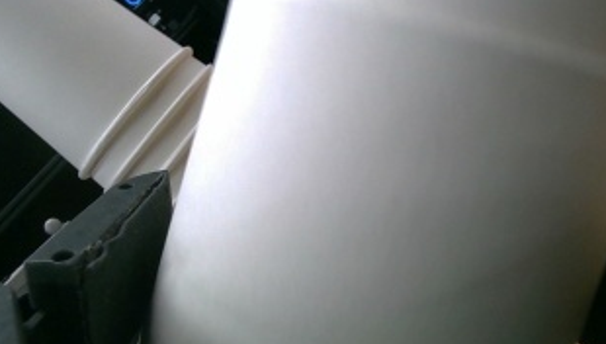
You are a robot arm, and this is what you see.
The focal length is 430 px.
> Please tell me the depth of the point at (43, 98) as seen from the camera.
193 millimetres
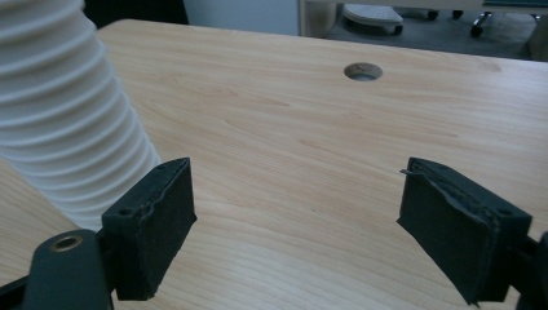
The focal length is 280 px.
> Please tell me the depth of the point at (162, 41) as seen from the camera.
504 millimetres
